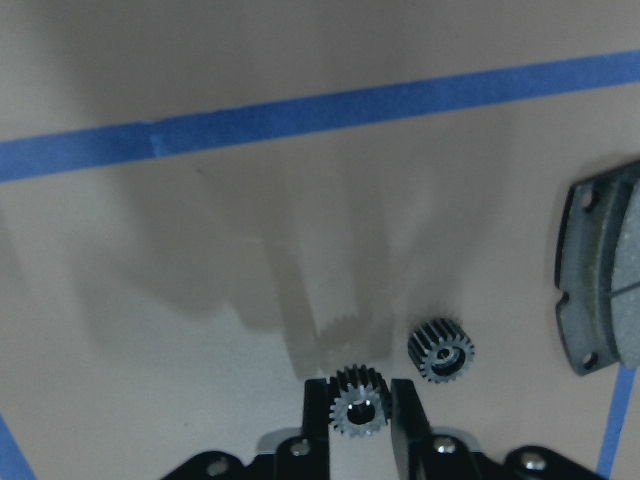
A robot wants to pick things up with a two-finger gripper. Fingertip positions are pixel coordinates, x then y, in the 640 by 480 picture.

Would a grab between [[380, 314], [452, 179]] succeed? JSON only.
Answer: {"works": false, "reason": "misses"}

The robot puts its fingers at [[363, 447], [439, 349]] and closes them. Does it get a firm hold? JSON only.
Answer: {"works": false, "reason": "finger_hits_object"}

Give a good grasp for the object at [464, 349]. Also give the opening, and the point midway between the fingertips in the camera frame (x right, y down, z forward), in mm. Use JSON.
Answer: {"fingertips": [[388, 380], [486, 310]], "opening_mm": 44, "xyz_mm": [42, 38, 169]}

